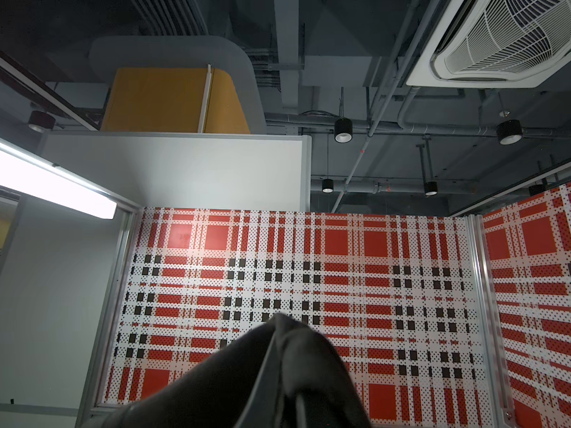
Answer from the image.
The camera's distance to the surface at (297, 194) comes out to 80.4 cm.
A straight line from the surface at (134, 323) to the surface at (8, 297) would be 43.4 cm long.
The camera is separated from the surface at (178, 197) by 83.1 cm.
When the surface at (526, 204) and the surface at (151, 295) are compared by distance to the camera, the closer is the surface at (526, 204).
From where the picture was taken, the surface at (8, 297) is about 77.1 cm away.
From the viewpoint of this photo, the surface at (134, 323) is 69.6 cm away.
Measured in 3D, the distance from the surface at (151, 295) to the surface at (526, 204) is 98.8 cm.
